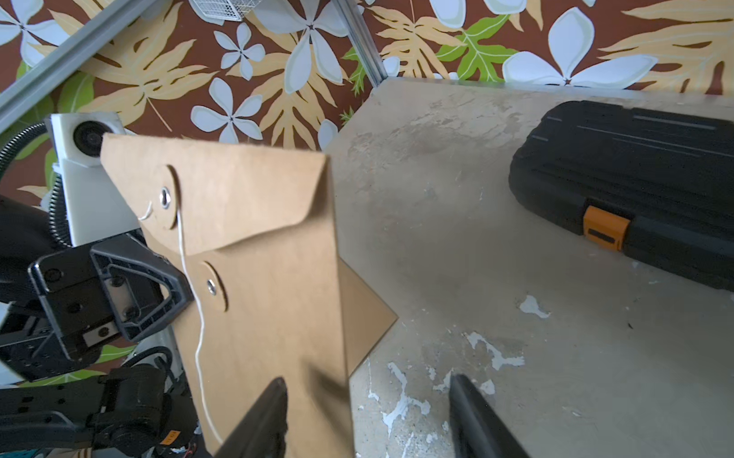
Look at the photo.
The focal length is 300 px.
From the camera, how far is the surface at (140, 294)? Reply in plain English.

The distance between the lens and the surface at (140, 294) is 20.1 cm.

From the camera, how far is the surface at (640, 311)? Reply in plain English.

The distance between the lens and the surface at (640, 311) is 30.6 cm.

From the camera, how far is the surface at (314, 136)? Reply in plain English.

The distance between the lens and the surface at (314, 136) is 80.1 cm.

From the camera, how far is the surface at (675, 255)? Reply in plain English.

The distance between the lens and the surface at (675, 255) is 27.9 cm.

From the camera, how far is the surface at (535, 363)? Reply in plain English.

The distance between the lens and the surface at (535, 363) is 32.5 cm.

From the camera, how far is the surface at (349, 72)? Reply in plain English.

The distance between the lens and the surface at (349, 72) is 80.4 cm.

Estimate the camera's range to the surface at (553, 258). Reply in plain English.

The distance between the camera and the surface at (553, 258) comes out to 37.0 cm.

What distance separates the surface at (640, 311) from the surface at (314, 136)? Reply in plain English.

The distance of the surface at (640, 311) from the surface at (314, 136) is about 71.6 cm.

